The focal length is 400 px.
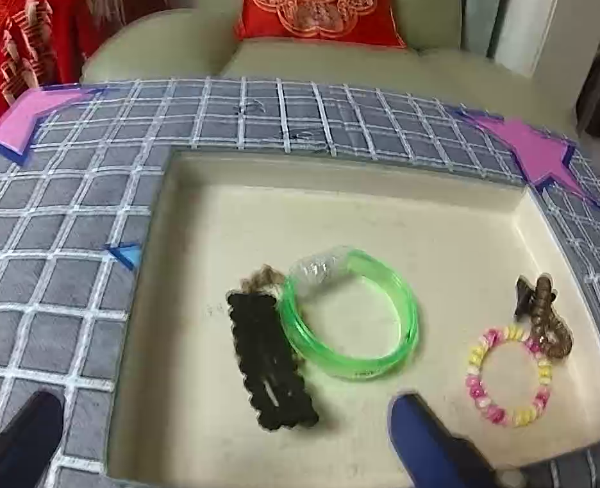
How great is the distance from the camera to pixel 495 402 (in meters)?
0.197

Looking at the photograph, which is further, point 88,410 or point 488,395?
point 488,395

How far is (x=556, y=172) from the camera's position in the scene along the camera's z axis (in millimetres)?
410

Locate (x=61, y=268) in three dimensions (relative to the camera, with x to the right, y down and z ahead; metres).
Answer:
(-0.148, 0.013, 0.215)

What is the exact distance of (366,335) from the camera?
215mm

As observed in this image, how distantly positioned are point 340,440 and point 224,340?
7.9 centimetres

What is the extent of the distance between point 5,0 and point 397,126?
0.941 metres

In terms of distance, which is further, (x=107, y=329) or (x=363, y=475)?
(x=107, y=329)

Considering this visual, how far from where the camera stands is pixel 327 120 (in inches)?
14.67

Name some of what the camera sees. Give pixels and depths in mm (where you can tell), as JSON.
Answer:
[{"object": "black wavy hair clip", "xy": [272, 363], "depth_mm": 178}, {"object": "pink-and-yellow bead bracelet", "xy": [508, 378]}, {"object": "green bangle", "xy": [351, 317]}, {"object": "brown coil hair tie", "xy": [547, 320]}, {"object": "cream tray", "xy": [351, 201], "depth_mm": 291}]

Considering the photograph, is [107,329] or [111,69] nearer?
[107,329]

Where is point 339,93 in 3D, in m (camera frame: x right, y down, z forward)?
(0.049, -0.167, 0.421)

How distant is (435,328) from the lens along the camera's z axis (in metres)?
0.226

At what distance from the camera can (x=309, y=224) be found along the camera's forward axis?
268mm

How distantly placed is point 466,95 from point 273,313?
738 mm

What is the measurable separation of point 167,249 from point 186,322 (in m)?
0.049

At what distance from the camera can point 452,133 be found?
1.328ft

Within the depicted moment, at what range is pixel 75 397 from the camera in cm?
16.4
